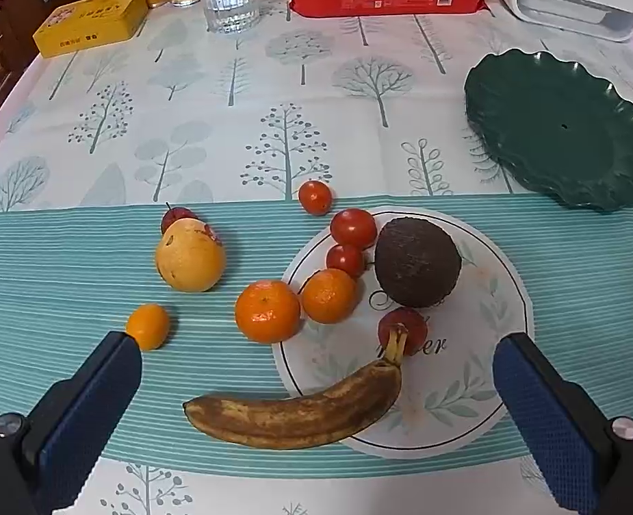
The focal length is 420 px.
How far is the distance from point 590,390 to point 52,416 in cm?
34.2

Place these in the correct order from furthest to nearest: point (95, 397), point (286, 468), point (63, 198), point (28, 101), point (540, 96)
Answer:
point (28, 101)
point (540, 96)
point (63, 198)
point (286, 468)
point (95, 397)

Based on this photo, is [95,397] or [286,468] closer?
[95,397]

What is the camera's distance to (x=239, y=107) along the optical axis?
0.431 metres

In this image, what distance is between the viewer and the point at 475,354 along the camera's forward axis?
11.55 inches

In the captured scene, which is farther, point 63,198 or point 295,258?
point 63,198

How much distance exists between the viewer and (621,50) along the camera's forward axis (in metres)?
0.487

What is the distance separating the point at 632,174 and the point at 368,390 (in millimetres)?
353

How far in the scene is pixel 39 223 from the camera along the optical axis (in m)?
0.368

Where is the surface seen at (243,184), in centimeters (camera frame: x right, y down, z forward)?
(-6.7, -6.7, 37.9)

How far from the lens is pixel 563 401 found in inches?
3.04

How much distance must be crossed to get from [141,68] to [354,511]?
54.7 cm

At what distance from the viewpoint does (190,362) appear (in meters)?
0.301

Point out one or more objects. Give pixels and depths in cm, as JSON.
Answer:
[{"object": "white plate", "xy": [486, 300], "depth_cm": 31.3}, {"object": "table", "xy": [206, 109], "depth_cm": 43.3}, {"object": "avocado", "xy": [416, 261], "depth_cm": 28.2}, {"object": "banana", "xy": [295, 410], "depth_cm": 25.1}]

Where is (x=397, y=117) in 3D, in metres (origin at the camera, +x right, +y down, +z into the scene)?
(0.084, -0.144, 0.414)

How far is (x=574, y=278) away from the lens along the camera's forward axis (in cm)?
31.6

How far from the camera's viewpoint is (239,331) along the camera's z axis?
31.1 centimetres

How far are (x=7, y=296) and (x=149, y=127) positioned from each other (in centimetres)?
23.9
